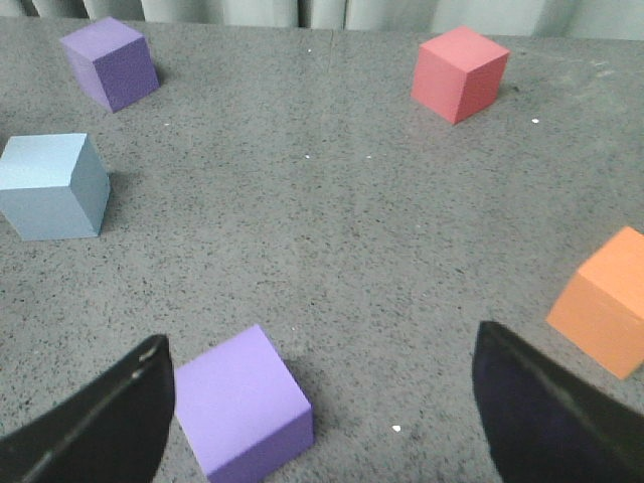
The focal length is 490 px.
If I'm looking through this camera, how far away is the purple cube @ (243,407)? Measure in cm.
roughly 25.8 cm
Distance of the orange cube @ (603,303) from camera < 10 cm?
no
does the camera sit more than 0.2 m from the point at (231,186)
yes
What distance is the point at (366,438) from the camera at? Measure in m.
roughly 0.306 m
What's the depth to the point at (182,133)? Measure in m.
roughly 0.491 m
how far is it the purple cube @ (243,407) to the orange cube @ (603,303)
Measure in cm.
roughly 22.4 cm
